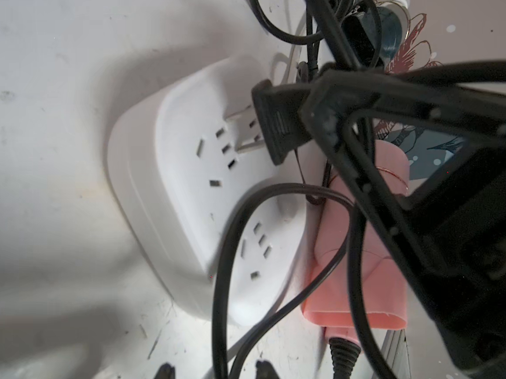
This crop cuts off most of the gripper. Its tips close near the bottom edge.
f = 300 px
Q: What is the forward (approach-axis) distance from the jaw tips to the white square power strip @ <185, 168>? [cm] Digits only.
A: 2.8
